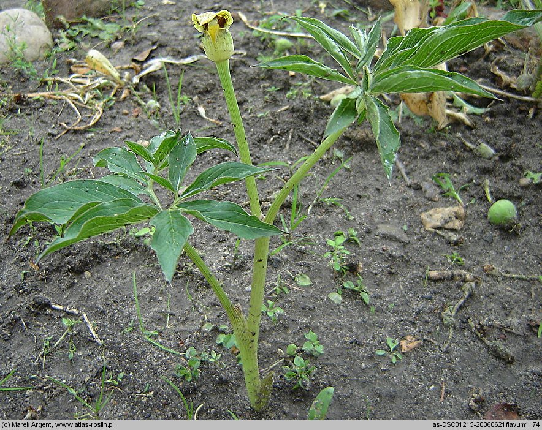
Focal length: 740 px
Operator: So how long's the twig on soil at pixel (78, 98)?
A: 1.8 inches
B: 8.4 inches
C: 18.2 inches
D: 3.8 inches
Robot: D
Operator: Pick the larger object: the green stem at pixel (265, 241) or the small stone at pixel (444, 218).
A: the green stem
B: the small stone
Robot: A
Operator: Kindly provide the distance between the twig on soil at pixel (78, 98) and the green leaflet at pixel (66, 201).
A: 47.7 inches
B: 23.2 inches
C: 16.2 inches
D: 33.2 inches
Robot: C
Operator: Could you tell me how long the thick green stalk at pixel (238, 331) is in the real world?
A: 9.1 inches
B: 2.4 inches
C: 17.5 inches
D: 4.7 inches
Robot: D
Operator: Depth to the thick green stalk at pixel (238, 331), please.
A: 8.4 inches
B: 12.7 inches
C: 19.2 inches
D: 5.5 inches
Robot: C
